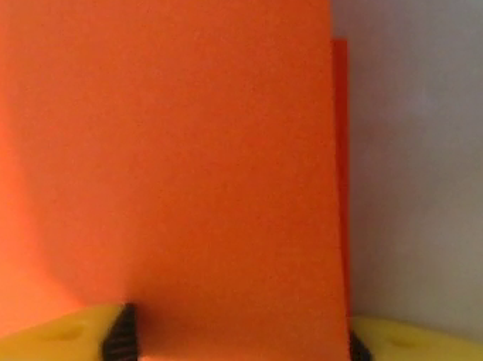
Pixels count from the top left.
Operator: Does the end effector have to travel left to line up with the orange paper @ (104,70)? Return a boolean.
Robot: true
